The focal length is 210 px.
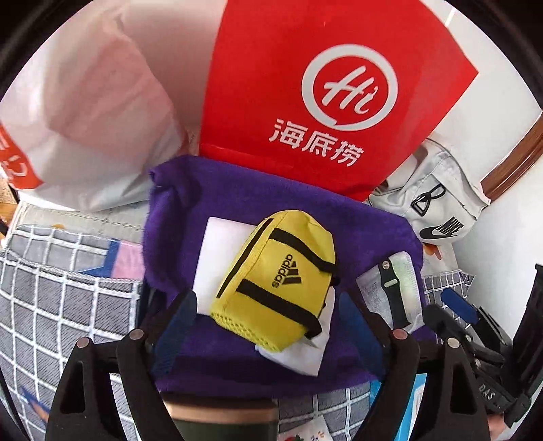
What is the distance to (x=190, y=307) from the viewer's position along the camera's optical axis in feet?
0.319

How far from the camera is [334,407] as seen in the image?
0.157m

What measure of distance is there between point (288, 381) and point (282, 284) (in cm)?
8.7

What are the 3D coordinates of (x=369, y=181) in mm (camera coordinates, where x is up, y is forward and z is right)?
(67, 230, 125)

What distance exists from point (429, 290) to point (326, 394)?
0.882ft

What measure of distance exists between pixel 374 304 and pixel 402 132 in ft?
0.636

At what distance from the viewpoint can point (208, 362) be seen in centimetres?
14.3

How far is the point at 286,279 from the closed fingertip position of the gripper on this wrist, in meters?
0.017

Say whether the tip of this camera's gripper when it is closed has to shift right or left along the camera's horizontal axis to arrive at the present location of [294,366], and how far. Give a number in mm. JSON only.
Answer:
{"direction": "right", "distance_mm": 20}

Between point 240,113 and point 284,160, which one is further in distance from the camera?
point 284,160

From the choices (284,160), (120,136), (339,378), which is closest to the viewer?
(120,136)

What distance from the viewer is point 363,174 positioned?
8.57 inches

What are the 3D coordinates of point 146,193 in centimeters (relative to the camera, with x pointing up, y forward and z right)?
(4.2, 17.9, -12.0)

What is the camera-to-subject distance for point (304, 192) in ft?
0.755

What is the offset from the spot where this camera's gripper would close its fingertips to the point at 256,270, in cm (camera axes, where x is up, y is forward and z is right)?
(1.1, 1.3, -0.8)

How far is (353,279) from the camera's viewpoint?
0.232 meters

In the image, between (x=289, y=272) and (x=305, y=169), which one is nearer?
(x=289, y=272)

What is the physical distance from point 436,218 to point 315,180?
0.228 meters

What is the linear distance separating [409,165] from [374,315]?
25.9 cm

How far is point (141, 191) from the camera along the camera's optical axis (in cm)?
17.1

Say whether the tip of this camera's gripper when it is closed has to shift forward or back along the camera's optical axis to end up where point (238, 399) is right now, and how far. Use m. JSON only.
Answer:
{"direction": "back", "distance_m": 0.024}

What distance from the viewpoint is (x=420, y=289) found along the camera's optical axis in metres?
0.231

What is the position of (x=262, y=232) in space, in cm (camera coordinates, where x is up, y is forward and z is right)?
(0.3, 16.4, -0.4)

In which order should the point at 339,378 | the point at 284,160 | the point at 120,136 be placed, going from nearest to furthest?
the point at 120,136, the point at 339,378, the point at 284,160

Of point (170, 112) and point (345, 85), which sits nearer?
point (345, 85)

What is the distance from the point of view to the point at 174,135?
178 millimetres

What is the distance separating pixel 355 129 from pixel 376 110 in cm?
2.9
